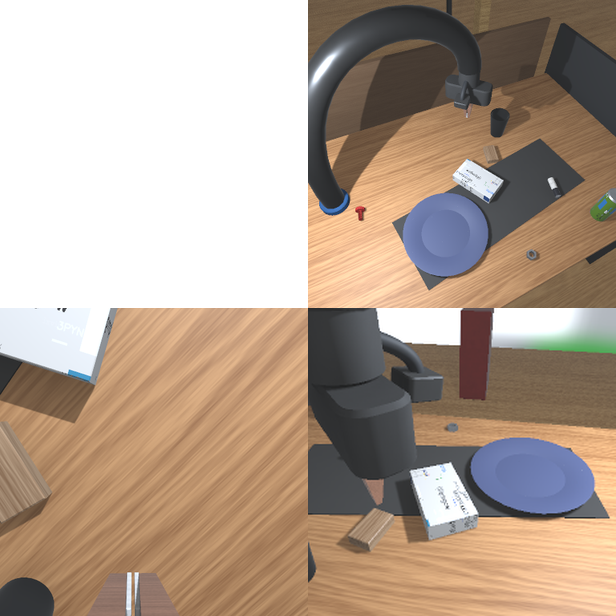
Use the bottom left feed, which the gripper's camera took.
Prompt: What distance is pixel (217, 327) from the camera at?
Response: It's roughly 26 cm from the lens.

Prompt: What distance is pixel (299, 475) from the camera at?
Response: It's roughly 28 cm from the lens.

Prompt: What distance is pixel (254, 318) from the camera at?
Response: It's roughly 26 cm from the lens.

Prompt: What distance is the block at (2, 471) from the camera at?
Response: It's roughly 25 cm from the lens.

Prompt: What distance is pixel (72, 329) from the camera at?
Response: It's roughly 22 cm from the lens.

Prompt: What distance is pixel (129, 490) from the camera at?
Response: It's roughly 28 cm from the lens.

